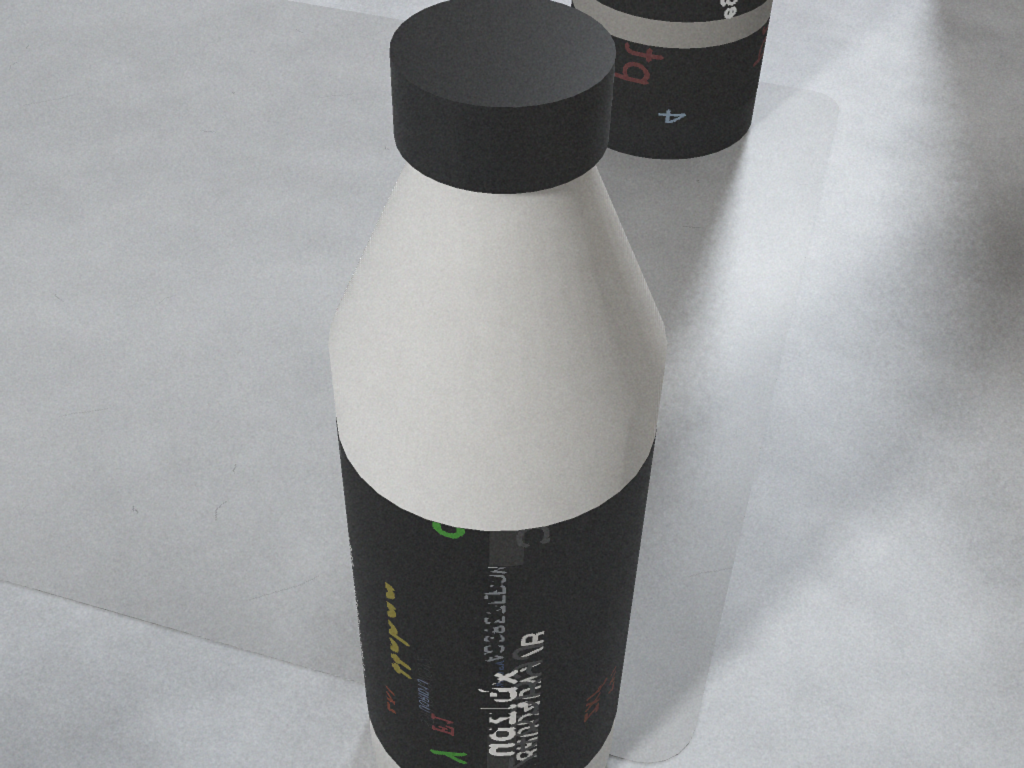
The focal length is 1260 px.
Which is nearer to the camera, would you say: pixel (x=516, y=274) or pixel (x=367, y=761)?
Answer:
pixel (x=516, y=274)
Which is nearer to the camera, would you say: pixel (x=10, y=589) or the bottle @ (x=496, y=399)?
Answer:
the bottle @ (x=496, y=399)
Which is nearer to the camera, would you say: pixel (x=354, y=2) or pixel (x=658, y=380)?
Answer:
pixel (x=658, y=380)
Which is nearer to the camera, would you say: pixel (x=284, y=389) or pixel (x=382, y=491)?
Answer:
pixel (x=382, y=491)
What is the direct line distance between the bottle @ (x=496, y=399) and pixel (x=658, y=380) in centimeters?
Answer:
approx. 2.9 cm
Calculate the distance from pixel (x=354, y=2) to pixel (x=382, y=491). Give it in centimeters.
Answer:
approx. 37.6 cm
